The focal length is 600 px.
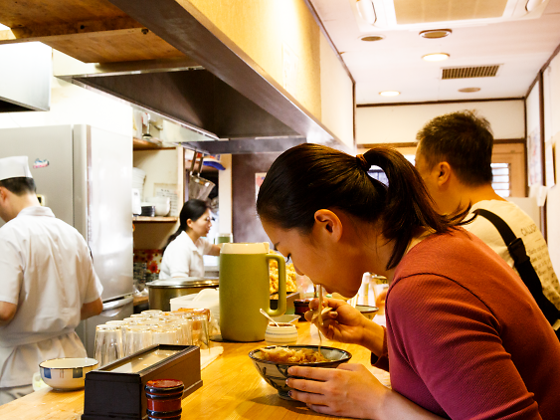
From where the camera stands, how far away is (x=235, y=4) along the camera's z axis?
80.0 inches

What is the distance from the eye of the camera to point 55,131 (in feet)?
13.7

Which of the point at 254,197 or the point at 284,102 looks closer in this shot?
the point at 284,102

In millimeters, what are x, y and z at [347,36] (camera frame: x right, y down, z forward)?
(476, -1226, 4280)

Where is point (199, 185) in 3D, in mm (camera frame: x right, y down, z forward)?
(-752, -227, 5578)

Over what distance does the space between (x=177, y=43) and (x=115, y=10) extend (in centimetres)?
20

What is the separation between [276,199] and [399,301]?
339 mm

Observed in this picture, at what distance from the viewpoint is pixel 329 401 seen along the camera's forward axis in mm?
1201

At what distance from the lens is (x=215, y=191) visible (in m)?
7.79

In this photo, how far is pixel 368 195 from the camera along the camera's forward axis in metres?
1.13

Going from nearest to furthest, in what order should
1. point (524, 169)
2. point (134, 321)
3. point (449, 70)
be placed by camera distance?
point (134, 321), point (449, 70), point (524, 169)

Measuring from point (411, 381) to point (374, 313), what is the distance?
4.03 ft

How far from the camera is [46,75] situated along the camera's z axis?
3.34 metres

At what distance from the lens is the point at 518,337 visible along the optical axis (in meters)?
1.00

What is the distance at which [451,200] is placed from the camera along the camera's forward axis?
8.21 feet

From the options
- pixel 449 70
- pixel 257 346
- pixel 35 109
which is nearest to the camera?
pixel 257 346

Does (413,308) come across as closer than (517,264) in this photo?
Yes

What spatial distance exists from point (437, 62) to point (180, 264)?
2.72 metres

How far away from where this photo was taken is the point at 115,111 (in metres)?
5.11

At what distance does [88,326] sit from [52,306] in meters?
1.25

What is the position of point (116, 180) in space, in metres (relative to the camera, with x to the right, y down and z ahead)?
(-1.25, -0.23, 4.56)

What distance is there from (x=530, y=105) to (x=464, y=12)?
319 centimetres

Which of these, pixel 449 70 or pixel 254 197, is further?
pixel 254 197
